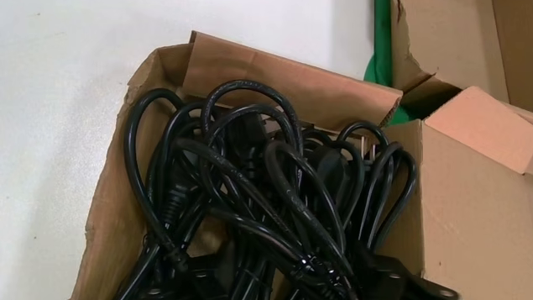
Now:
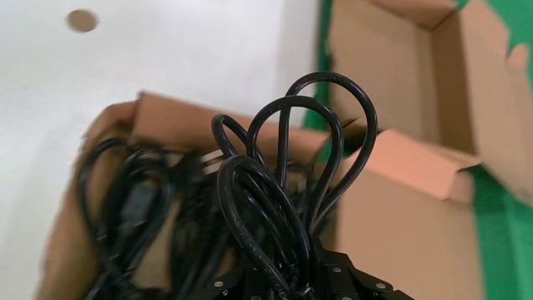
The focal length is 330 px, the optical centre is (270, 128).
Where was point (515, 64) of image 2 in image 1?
out of view
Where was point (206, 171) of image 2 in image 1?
[265, 129]
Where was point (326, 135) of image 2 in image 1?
[399, 92]
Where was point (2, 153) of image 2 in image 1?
[34, 106]
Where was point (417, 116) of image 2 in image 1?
[484, 81]
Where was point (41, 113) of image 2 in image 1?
[76, 63]
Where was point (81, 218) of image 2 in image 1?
[128, 178]
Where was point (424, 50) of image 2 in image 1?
[486, 10]
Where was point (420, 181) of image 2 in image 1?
[497, 150]
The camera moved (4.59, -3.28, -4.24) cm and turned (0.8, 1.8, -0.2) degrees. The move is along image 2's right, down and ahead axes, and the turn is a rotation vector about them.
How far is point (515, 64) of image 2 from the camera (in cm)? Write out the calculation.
Match in image 1: out of view, so can't triangulate
Estimated depth ≈ 57.5 cm
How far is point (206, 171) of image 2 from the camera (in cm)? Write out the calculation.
Match in image 1: (265, 129)
Lens distortion: small
With the camera's turn undone = (265, 129) rotated by (-0.8, -1.8, 0.2) degrees = (255, 134)
Shift in x = 255 - 206 = 49 px
Pixels from centre = 255 - 270 = -15 px
Depth = (focal length * move right - pixels from centre * move ahead) / shift = (330 * 4.59 - (-15) * (-4.24)) / 49 = (1514.7 - 63.6) / 49 = 1451.1 / 49 = 29.6 cm
